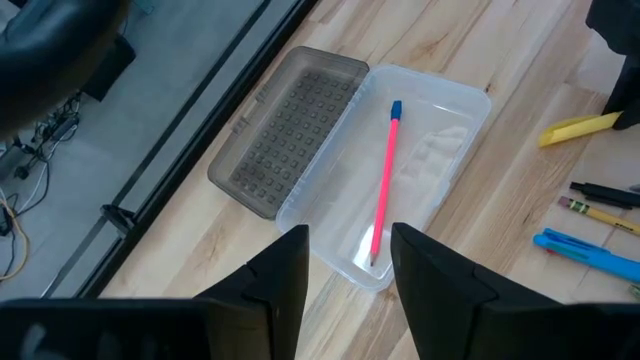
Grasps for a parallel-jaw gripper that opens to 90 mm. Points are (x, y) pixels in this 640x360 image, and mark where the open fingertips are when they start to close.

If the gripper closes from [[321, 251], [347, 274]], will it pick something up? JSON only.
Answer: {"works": false, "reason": "misses"}

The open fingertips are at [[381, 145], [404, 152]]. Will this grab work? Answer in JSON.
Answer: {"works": true}

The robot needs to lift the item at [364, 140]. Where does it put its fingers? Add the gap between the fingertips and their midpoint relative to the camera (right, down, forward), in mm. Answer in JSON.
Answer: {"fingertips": [[374, 169], [404, 183]], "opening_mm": 38, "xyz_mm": [71, -7, 345]}

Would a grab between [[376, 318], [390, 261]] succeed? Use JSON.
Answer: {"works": false, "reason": "slips"}

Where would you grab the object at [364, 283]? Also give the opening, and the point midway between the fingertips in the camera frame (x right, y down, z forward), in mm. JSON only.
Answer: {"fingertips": [[341, 288], [350, 257]], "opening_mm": 32, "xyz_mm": [24, 89, 322]}

